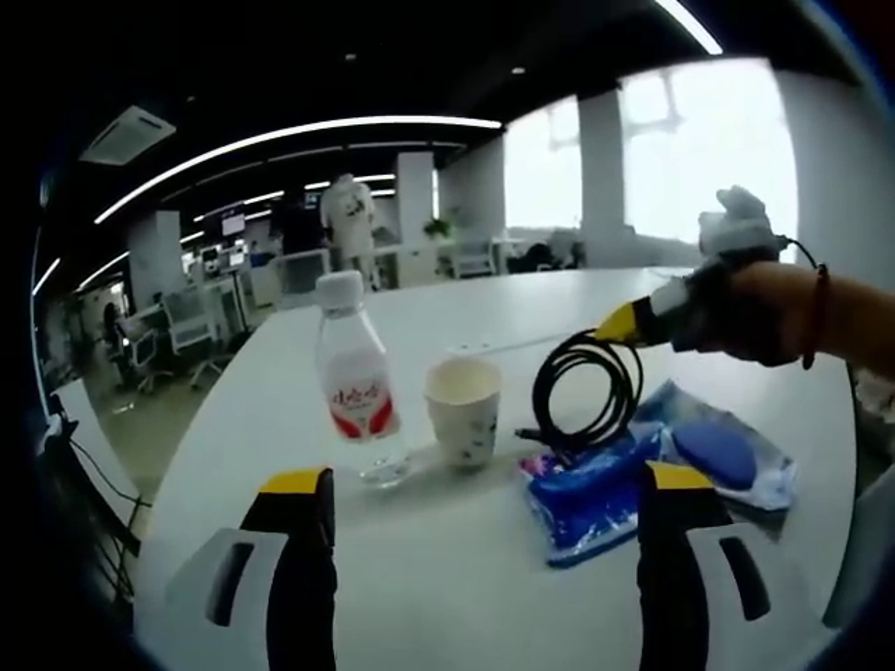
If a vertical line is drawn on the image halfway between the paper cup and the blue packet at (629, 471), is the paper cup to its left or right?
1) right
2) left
2

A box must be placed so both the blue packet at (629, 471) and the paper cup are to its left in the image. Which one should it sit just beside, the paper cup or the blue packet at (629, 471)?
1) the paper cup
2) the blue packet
2

